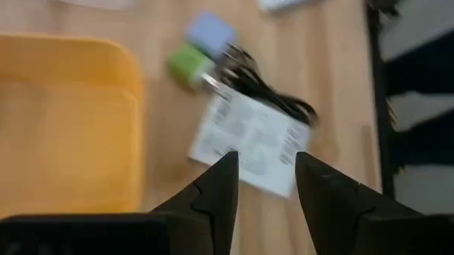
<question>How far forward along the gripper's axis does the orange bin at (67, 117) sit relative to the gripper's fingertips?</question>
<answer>12.1 centimeters</answer>
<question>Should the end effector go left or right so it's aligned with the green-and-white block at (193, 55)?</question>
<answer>left</answer>
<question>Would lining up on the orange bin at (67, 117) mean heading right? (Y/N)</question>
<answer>N</answer>
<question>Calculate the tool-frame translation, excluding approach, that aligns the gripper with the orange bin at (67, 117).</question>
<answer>left 17.8 centimeters; down 2.2 centimeters</answer>
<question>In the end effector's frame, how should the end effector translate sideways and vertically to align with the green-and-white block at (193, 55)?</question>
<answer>left 6.2 centimeters; up 3.0 centimeters</answer>
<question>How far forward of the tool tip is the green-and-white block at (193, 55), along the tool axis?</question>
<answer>15.8 centimeters</answer>
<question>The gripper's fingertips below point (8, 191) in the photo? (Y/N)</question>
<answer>N</answer>
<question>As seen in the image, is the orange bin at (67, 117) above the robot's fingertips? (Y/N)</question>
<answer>Y</answer>
